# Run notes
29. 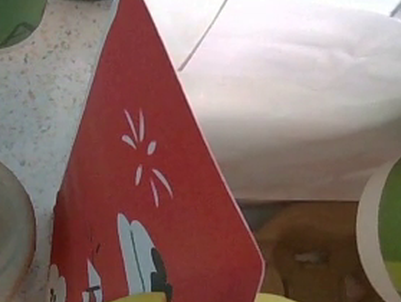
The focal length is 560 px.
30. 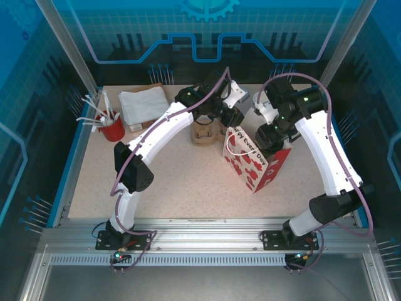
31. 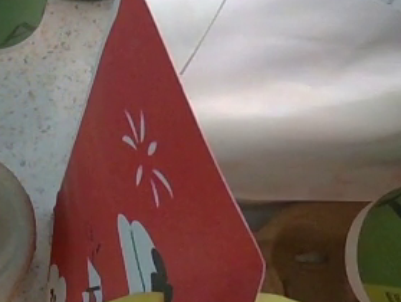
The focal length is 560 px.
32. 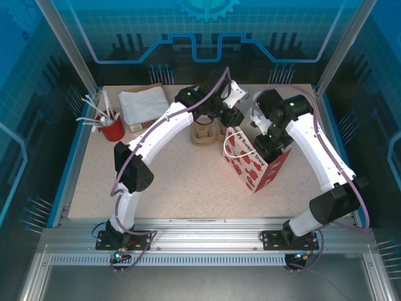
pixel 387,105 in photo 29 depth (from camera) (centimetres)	16.9
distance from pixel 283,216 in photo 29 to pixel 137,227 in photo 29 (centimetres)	20.3
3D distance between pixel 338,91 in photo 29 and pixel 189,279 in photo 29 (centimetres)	8.1
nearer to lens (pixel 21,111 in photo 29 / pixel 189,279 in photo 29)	pixel 189,279 in photo 29
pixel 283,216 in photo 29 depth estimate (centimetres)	31.9
